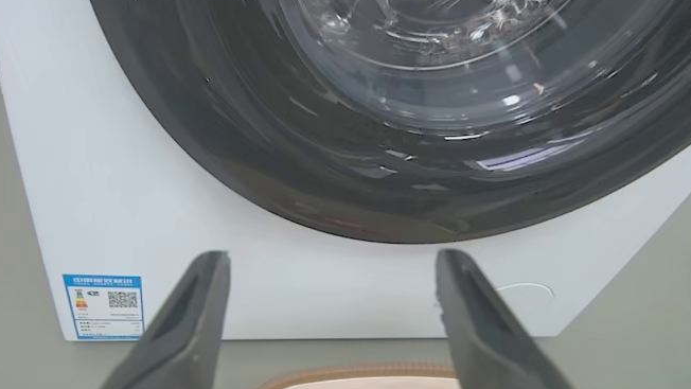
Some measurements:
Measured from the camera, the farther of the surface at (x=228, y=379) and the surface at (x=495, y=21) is the surface at (x=228, y=379).
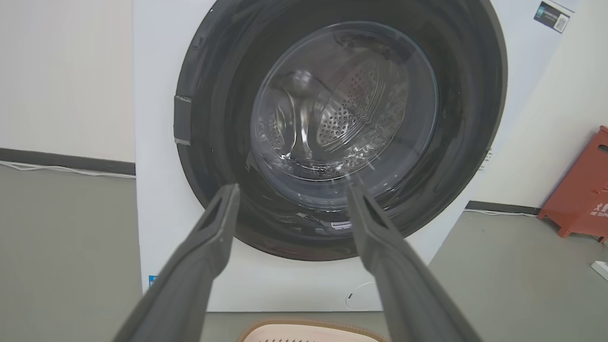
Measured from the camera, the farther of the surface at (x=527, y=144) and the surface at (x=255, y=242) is the surface at (x=527, y=144).
